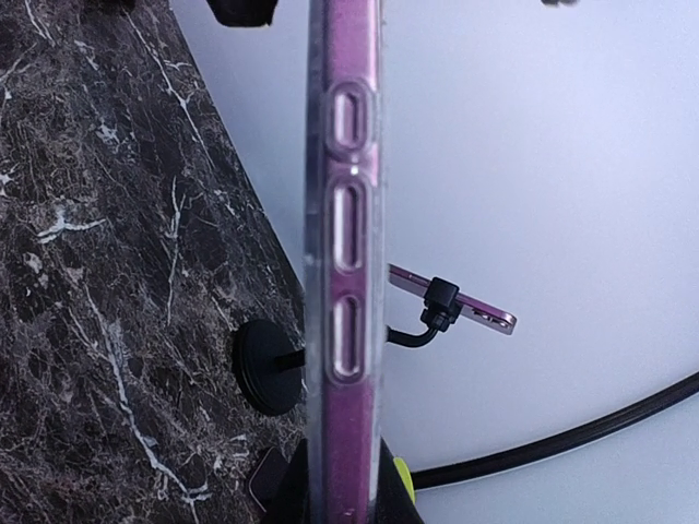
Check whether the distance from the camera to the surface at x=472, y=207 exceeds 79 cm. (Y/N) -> N.
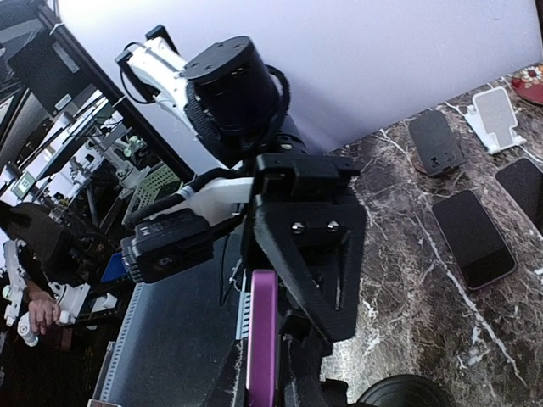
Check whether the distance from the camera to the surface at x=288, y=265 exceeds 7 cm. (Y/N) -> Y.
